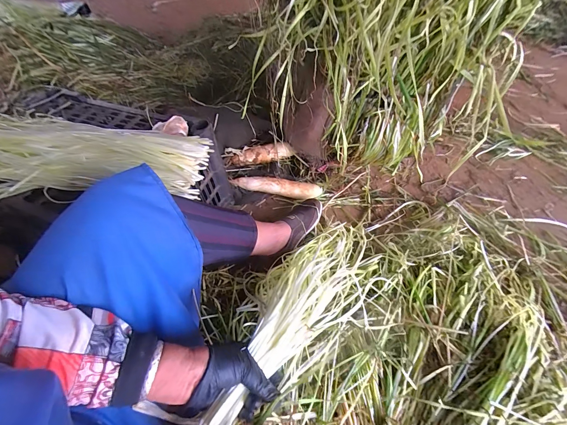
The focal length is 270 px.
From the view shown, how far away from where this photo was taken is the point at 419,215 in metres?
0.830

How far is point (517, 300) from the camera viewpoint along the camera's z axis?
62.5 cm

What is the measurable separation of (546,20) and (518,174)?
1.547 m

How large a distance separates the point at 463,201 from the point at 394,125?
16.01 inches

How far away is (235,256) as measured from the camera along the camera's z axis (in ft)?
1.841

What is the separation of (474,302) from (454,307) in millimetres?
47

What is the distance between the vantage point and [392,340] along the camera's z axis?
564mm

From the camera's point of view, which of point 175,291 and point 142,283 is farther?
point 175,291

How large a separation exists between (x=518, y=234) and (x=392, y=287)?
45.3 cm

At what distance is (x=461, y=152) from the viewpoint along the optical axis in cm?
102.1

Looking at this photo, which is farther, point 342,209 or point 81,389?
point 342,209

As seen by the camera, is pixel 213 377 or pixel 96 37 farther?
pixel 96 37

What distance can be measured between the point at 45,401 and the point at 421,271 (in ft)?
2.286

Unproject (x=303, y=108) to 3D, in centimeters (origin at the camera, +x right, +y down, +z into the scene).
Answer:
(5.4, -28.9, 74.8)

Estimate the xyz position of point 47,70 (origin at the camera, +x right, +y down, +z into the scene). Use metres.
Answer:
(-0.826, -0.498, 0.946)

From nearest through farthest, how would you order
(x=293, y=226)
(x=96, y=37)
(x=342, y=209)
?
1. (x=293, y=226)
2. (x=342, y=209)
3. (x=96, y=37)

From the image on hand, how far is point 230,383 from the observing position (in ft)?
1.096

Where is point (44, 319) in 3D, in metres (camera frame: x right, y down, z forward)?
(-0.243, 0.110, 0.276)

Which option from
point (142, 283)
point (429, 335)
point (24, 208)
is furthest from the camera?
point (429, 335)

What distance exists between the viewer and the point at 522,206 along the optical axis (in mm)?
852

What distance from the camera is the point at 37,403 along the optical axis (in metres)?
0.188

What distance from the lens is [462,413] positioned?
1.582 ft

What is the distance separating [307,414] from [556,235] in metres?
0.858
